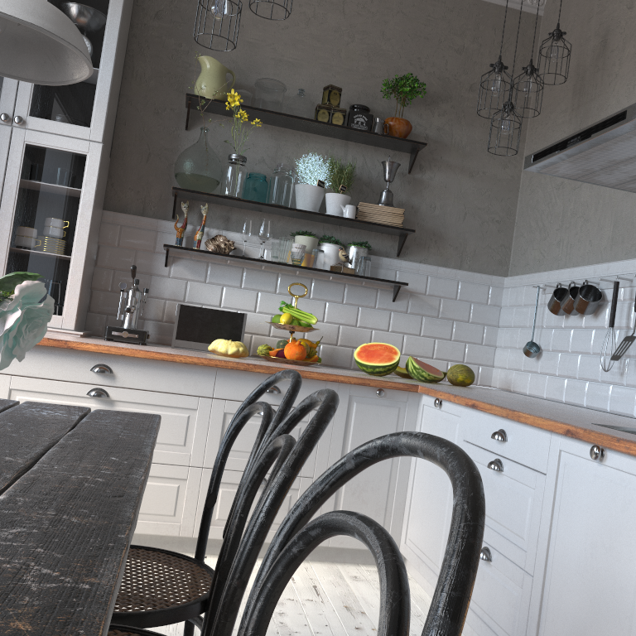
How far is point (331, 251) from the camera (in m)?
4.022
